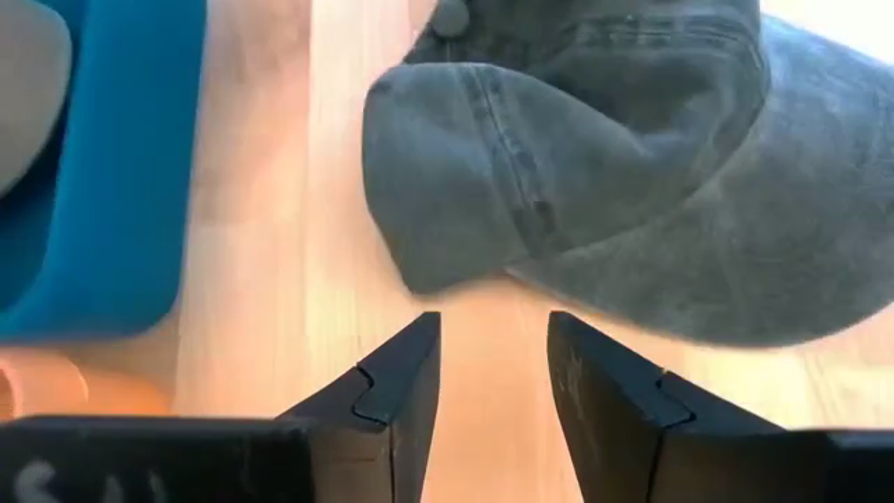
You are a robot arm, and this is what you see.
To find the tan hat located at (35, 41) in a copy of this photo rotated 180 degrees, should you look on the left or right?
right
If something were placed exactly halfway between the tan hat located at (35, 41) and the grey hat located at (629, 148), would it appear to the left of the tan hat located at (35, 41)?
no
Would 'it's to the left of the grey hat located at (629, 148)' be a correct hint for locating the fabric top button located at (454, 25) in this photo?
yes
